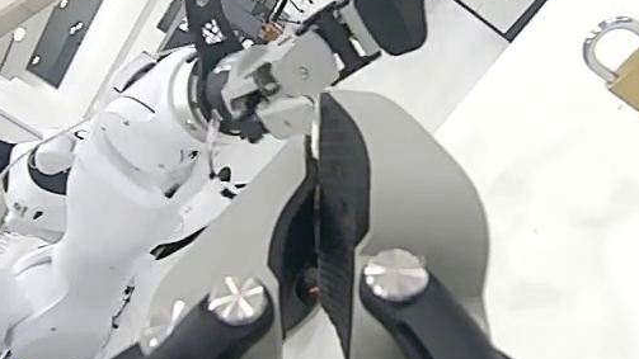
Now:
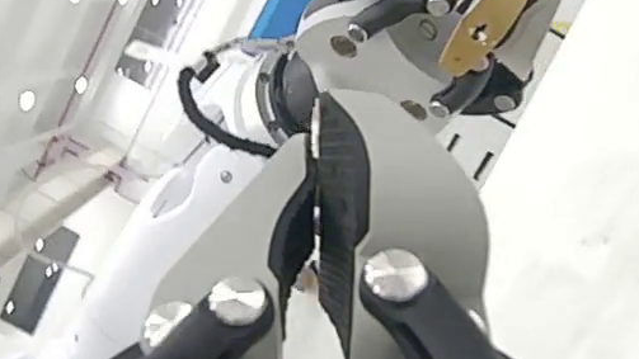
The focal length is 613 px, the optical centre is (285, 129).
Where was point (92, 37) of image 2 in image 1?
out of view
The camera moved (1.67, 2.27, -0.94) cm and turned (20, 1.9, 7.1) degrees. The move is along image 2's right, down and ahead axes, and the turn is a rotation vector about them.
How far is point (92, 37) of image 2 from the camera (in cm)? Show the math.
In image 1: out of view, so can't triangulate
Depth ≈ 687.8 cm
